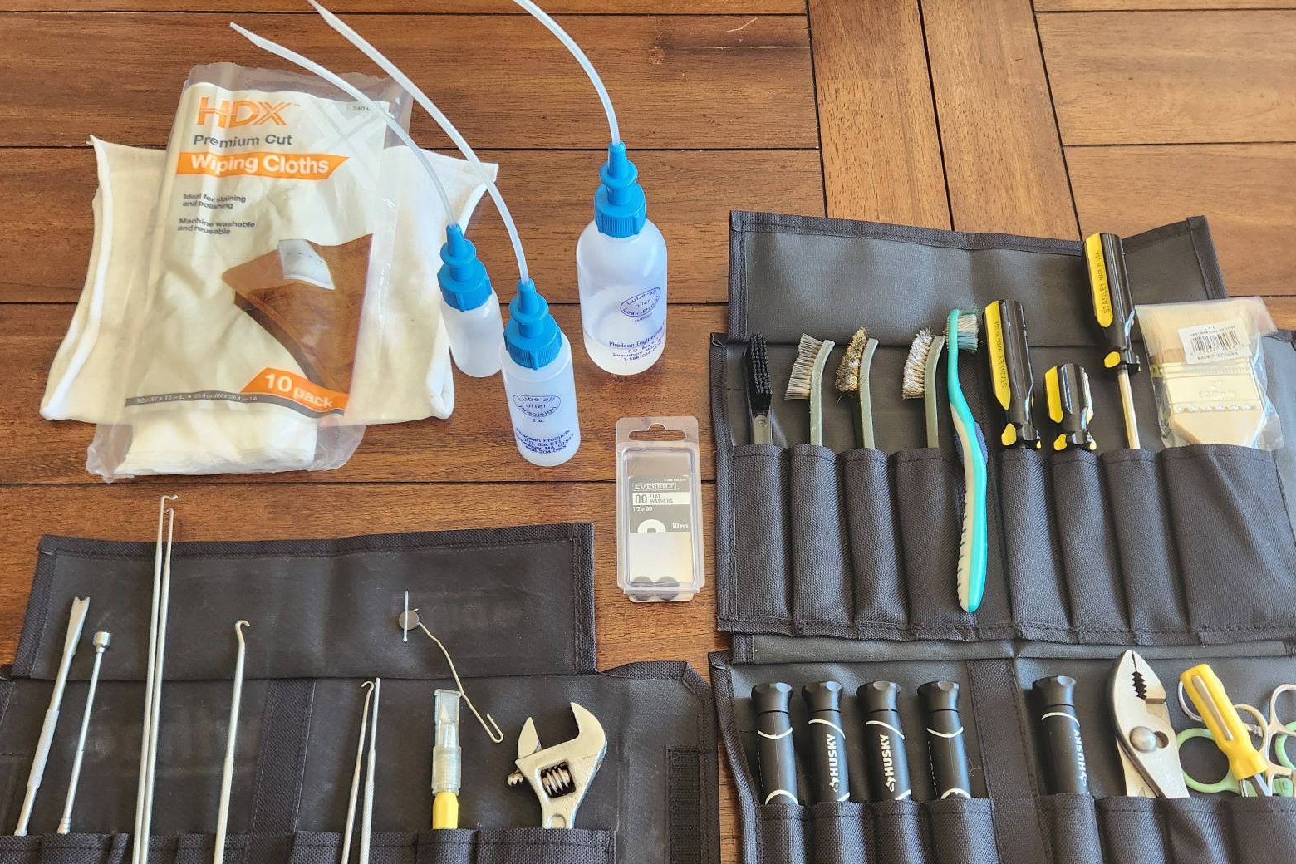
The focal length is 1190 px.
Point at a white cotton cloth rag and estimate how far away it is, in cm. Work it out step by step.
Position in the image: (393, 300)
Edges: (77, 303), (436, 283)
Span in the image = √((436 − 77)² + (303 − 283)²) = 360 px
Real span ≈ 21.6 cm
Depth = focal length × real span ÷ span in the image = 1190 × 21.6 ÷ 360 = 71.4 cm
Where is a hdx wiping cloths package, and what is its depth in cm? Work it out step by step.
Position in the image: (260, 283)
Edges: (104, 476), (403, 104)
Span in the image = √((403 − 104)² + (476 − 104)²) = 477 px
Real span ≈ 28.3 cm
Depth = focal length × real span ÷ span in the image = 1190 × 28.3 ÷ 477 = 70.6 cm
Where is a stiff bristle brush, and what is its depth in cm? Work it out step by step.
Position in the image: (963, 433)
Edges: (946, 316), (976, 606)
Span in the image = √((976 − 946)² + (606 − 316)²) = 292 px
Real span ≈ 15.9 cm
Depth = focal length × real span ÷ span in the image = 1190 × 15.9 ÷ 292 = 64.8 cm
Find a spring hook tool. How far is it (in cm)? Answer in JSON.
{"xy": [142, 800], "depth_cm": 58.6}
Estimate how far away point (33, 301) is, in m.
0.726
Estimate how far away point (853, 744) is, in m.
0.613
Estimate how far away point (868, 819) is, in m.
0.589
